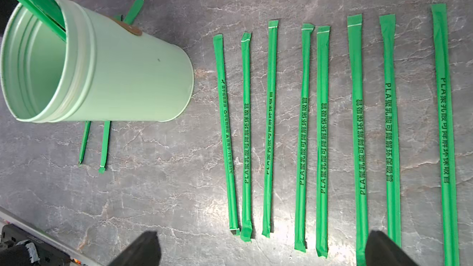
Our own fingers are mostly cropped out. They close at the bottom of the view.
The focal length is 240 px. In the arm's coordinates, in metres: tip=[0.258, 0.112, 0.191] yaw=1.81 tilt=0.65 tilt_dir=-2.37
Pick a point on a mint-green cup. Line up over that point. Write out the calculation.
Mint-green cup: pixel (111, 76)
Spot straight below the gripper: (320, 174)
Offset right in the picture ≈ -0.174 m
Offset up in the picture ≈ 0.089 m
Picture right, in the arm's axes = (cos(yaw), sin(yaw)) = (cos(1.81), sin(1.81)) = (-0.237, 0.972)
Picture up, in the arm's axes = (-sin(yaw), cos(yaw)) = (-0.972, -0.237)
Move = offset right × picture right + offset up × picture up = -0.174 × (-0.237, 0.972) + 0.089 × (-0.972, -0.237) = (-0.045, -0.190) m
Target = tip + move = (0.258, 0.112) + (-0.045, -0.190) = (0.213, -0.078) m
Distance to move = √((-0.045)² + (-0.190)²) = 0.195 m
Lined up before the move (within 0.02 m)? 0.195 ≥ 0.02, so no
